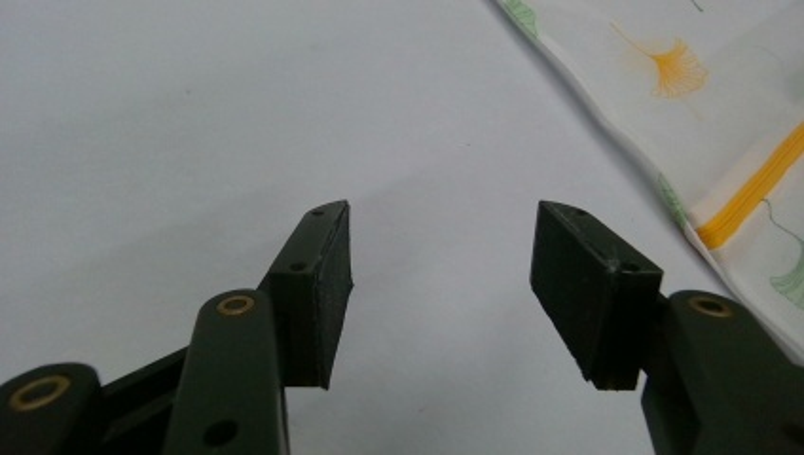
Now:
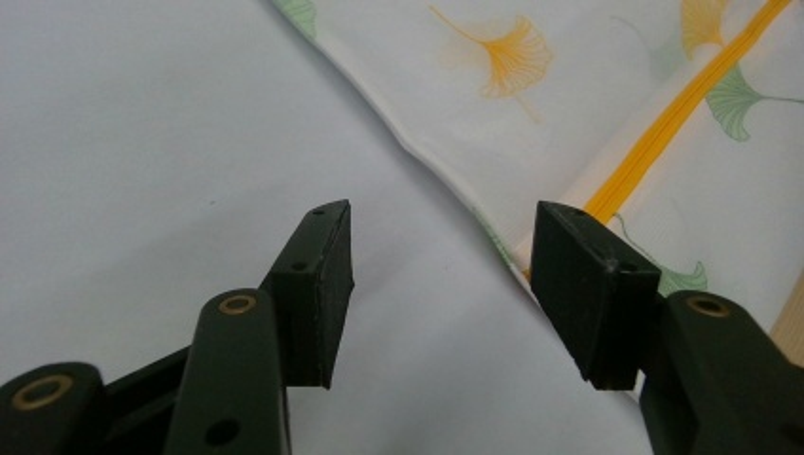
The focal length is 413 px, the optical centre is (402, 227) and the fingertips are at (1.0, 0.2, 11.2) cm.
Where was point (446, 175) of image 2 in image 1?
[634, 148]
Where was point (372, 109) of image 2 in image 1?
[575, 93]
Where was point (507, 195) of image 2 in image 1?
[680, 168]
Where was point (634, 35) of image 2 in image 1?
[774, 61]
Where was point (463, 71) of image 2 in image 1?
[637, 75]
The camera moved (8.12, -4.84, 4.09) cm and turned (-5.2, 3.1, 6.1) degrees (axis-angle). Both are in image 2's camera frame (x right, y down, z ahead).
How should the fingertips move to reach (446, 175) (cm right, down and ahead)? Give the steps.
In image 1: (634, 148)
Lens distortion: small
Corrected for the turn = (634, 148) rotated by (5.2, -3.1, -6.1) degrees = (599, 88)
Disparity in x = 599 − 446 = 153 px
Pixels from centre = 599 − 402 = 197 px
Depth = (focal length × move right − pixels from centre × move ahead) / disparity = (413 × 8.12 − 197 × 4.09) / 153 = (3353.56 − 805.73) / 153 = 2547.83 / 153 = 16.7 cm
Right of the camera = (x − centre x) × depth / focal length = (446 − 402) × 16.7 / 413 = 1.8 cm
Down from the camera = (y − centre y) × depth / focal length = (175 − 227) × 16.7 / 413 = -2.1 cm
Offset = (right, down, depth) − fingertips = (1.8, -2.1, 16.7) − (1.0, 0.2, 11.2) = (0.8, -2.3, 5.5) cm
If I closed now, would that point be between the fingertips? no
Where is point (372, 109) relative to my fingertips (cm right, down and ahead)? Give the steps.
In image 1: (575, 93)
Lens distortion: small
Corrected for the turn = (575, 93) rotated by (5.2, -3.1, -6.1) degrees = (538, 36)
Disparity in x = 538 − 372 = 166 px
Pixels from centre = 538 − 402 = 136 px
Depth = (focal length × move right − pixels from centre × move ahead) / disparity = (413 × 8.12 − 136 × 4.09) / 166 = (3353.56 − 556.24) / 166 = 2797.32 / 166 = 16.9 cm
Right of the camera = (x − centre x) × depth / focal length = (372 − 402) × 16.9 / 413 = -1.2 cm
Down from the camera = (y − centre y) × depth / focal length = (109 − 227) × 16.9 / 413 = -4.8 cm
Offset = (right, down, depth) − fingertips = (-1.2, -4.8, 16.9) − (1.0, 0.2, 11.2) = (-2.2, -5.0, 5.7) cm
If I closed now, would that point be between the fingertips? no
